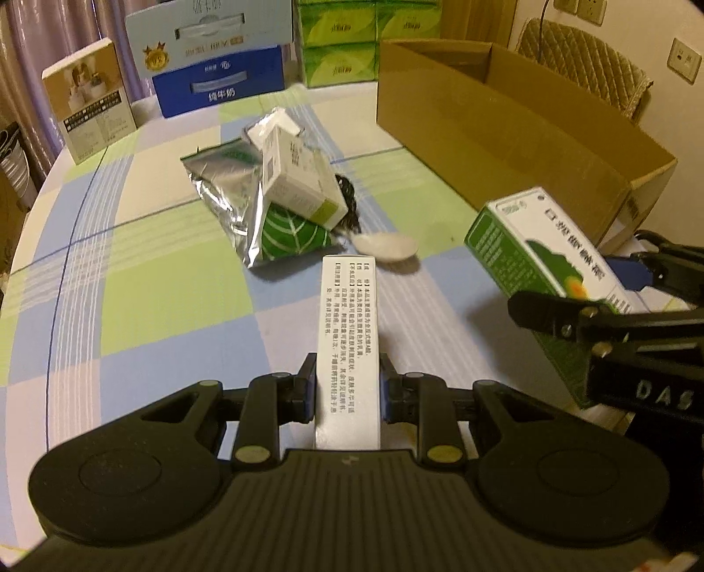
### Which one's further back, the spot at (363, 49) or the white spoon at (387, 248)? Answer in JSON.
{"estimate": "spot at (363, 49)"}

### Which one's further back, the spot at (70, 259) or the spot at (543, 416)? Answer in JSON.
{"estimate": "spot at (70, 259)"}

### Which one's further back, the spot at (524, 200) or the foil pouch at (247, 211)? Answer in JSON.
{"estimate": "foil pouch at (247, 211)"}

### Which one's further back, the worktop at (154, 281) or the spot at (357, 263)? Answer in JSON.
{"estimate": "worktop at (154, 281)"}

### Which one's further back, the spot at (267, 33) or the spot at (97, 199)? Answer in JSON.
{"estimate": "spot at (267, 33)"}

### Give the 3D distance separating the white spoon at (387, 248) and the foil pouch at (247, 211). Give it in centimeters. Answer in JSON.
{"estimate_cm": 12.8}

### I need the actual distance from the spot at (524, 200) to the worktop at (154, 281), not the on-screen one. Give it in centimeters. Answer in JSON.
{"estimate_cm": 29.6}

